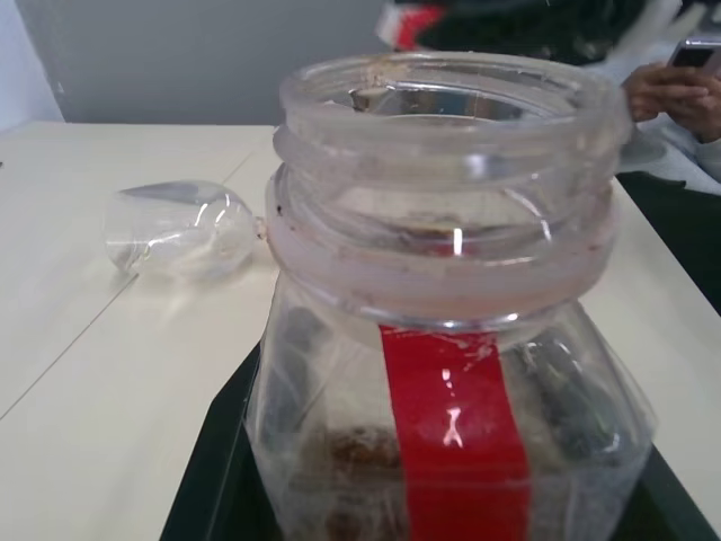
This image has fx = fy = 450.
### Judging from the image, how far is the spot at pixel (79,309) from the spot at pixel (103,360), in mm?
Approximately 61 mm.

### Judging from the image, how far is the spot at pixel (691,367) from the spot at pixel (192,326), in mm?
Approximately 304 mm.

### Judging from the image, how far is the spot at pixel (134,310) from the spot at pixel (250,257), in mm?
Approximately 91 mm.

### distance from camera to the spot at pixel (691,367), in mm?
It's 250 mm away.

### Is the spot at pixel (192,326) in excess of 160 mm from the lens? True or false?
true

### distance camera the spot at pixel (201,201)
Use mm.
About 296 mm from the camera.

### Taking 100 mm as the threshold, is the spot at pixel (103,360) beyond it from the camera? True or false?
true

